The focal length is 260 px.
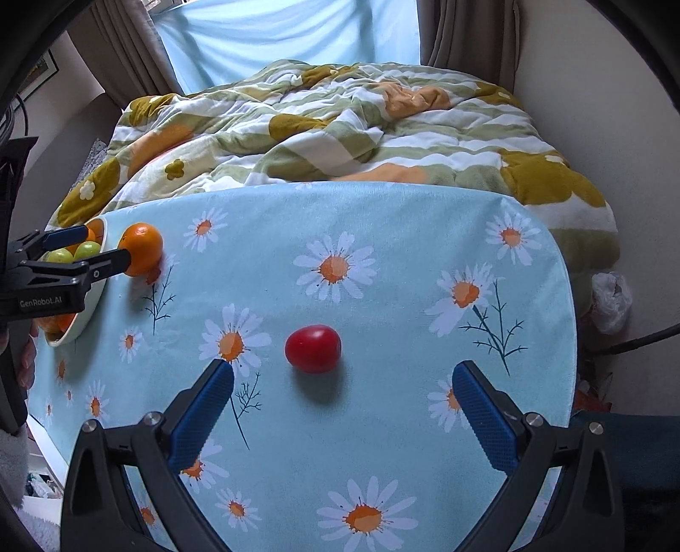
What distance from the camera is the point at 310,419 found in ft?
0.500

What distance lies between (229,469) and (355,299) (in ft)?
0.513

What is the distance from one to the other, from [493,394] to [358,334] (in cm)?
10.5

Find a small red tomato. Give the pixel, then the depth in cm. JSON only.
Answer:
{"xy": [313, 347], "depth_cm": 14.8}

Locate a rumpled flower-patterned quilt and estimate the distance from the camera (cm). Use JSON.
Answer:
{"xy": [332, 127], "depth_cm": 45.2}

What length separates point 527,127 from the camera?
467mm

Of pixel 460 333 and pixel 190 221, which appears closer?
pixel 460 333

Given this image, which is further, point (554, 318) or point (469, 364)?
point (554, 318)

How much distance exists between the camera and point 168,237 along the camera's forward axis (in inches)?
9.47

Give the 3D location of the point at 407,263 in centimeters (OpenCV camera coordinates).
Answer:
(5.0, -2.0, 18.9)

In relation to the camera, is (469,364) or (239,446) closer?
(469,364)

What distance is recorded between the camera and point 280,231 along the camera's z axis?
21.8 centimetres

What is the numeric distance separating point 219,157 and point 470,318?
692 mm

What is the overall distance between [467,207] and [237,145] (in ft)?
2.019

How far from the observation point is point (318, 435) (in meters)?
0.148

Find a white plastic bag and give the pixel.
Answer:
(612,299)

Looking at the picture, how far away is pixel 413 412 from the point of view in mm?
146

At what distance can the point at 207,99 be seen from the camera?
61.2 centimetres

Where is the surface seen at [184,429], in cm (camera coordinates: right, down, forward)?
(-4.9, 4.4, 6.3)

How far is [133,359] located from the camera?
18.5cm
